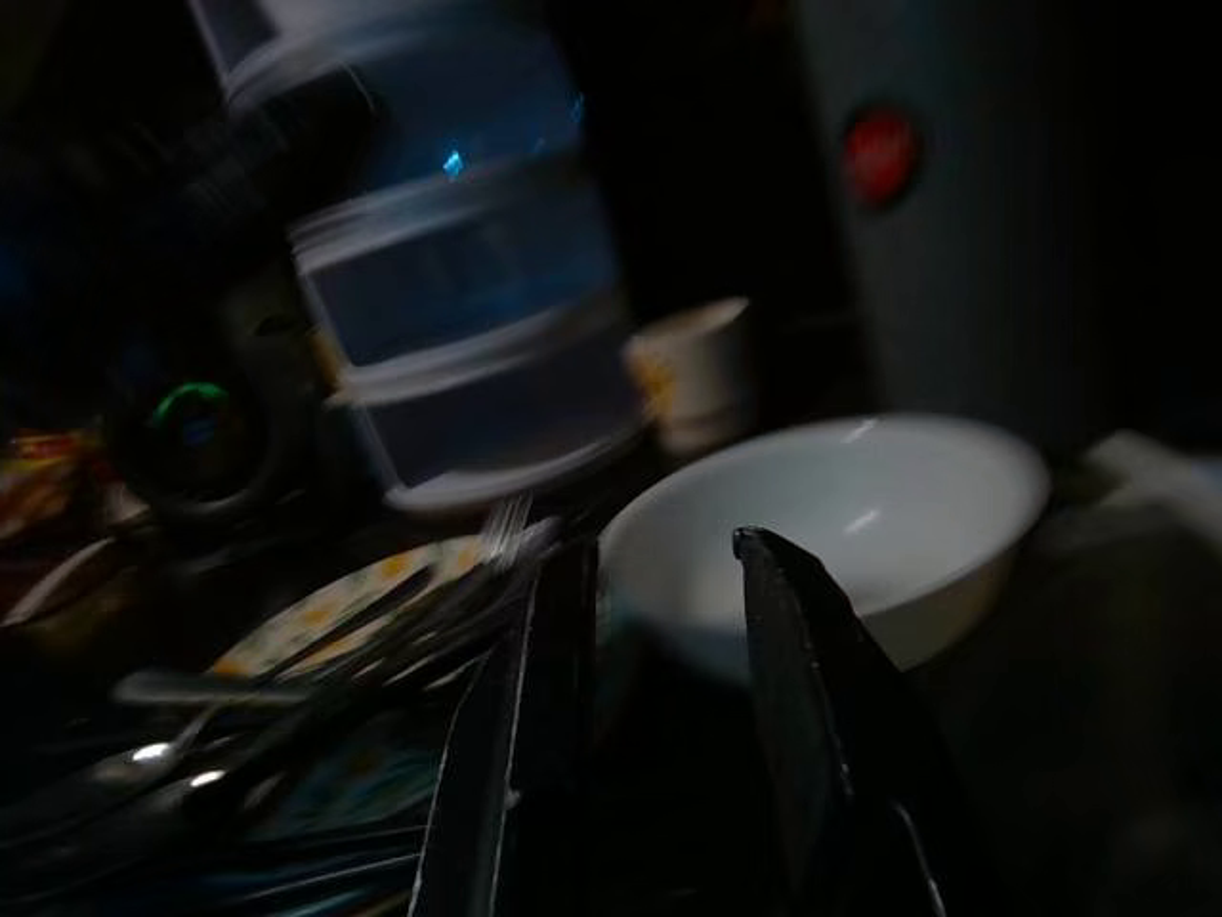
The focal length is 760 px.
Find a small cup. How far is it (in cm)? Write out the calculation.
Location: (697, 371)
Edges: (646, 401), (751, 359)
Apparent span = sqrt((751 - 646)^2 + (401 - 359)^2) = 113 px
Actual span: about 7.6 cm
Distance from the camera = focal length * actual span / apparent span = 760 * 7.6 / 113 = 51.1 cm
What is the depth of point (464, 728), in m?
0.072
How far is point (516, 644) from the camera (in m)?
0.081
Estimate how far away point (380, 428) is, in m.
0.554
